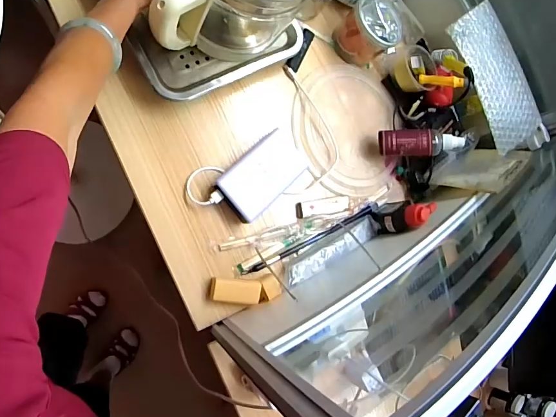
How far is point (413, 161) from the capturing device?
2.050 ft

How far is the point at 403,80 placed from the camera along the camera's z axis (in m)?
0.603

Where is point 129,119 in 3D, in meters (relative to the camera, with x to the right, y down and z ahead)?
(-0.189, -0.117, 0.477)

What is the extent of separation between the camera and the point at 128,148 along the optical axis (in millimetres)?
475

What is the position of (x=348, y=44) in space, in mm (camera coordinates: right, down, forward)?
(129, -252, 596)

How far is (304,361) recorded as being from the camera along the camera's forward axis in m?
0.495

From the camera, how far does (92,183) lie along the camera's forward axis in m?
1.093

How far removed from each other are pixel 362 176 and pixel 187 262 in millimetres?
294

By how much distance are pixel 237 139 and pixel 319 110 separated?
0.140 m

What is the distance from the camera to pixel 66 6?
444mm

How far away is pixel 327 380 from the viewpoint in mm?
610

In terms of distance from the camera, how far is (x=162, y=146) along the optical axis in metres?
0.492

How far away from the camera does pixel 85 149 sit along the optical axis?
3.532ft

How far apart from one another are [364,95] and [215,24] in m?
0.282

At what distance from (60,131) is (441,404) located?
26.99 inches

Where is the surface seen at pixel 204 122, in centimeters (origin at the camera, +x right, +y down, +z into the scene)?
(-9.7, -11.5, 51.5)
